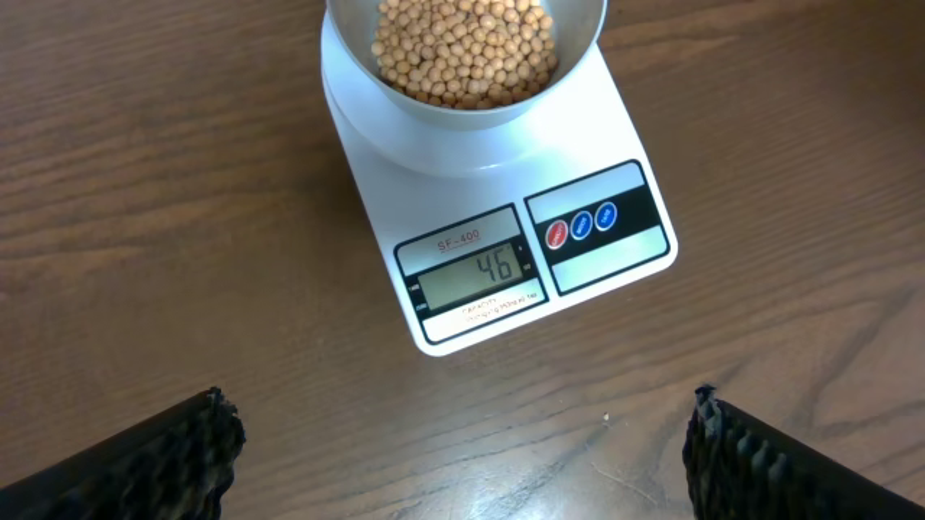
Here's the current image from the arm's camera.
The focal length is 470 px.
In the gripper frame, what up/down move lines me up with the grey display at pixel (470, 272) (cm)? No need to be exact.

Down 4 centimetres.

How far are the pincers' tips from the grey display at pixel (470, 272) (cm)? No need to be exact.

16 centimetres.

